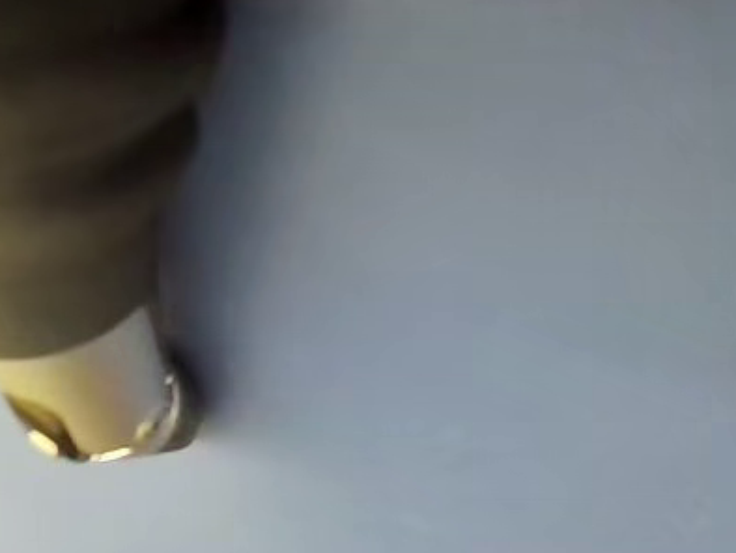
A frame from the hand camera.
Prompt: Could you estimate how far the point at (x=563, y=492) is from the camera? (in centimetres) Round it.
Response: approximately 8cm

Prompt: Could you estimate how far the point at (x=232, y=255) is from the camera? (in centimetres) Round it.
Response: approximately 8cm

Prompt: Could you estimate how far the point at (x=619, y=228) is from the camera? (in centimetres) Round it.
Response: approximately 6cm

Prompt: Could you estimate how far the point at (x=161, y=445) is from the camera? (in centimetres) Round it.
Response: approximately 8cm

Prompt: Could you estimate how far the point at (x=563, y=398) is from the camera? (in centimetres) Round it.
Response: approximately 7cm

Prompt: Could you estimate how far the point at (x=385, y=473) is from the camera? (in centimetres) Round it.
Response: approximately 8cm

